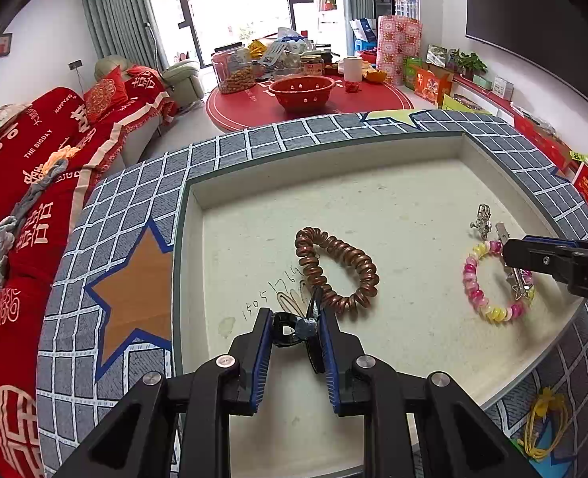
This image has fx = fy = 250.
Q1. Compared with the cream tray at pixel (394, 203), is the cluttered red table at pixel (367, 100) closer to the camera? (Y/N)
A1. N

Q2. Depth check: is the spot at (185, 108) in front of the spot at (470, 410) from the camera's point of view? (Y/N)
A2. N

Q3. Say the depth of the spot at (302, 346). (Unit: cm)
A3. 12.7

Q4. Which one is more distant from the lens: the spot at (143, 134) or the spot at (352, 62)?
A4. spot at (143, 134)

